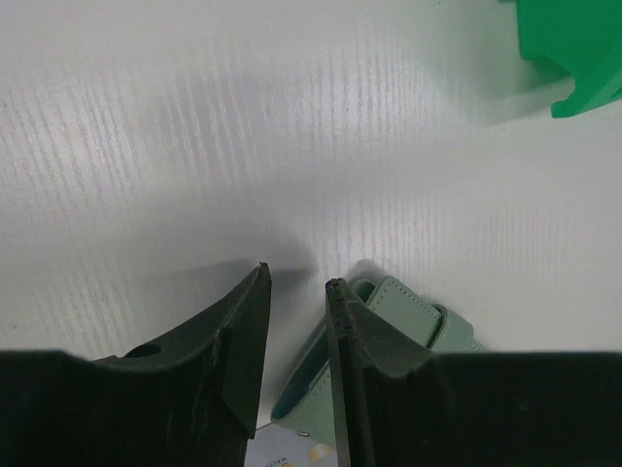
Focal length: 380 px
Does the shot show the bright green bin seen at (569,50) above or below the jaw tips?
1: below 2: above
2: above

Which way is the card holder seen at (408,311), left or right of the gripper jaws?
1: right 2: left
1: right

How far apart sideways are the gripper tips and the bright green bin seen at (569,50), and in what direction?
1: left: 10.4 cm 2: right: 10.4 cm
2: right: 10.4 cm

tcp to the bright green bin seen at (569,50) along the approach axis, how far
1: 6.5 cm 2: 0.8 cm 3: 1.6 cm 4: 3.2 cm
1: 6.5 cm

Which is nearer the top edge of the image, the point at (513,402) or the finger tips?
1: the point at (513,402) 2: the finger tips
2: the finger tips

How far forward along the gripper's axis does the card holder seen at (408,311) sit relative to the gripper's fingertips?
0.5 cm

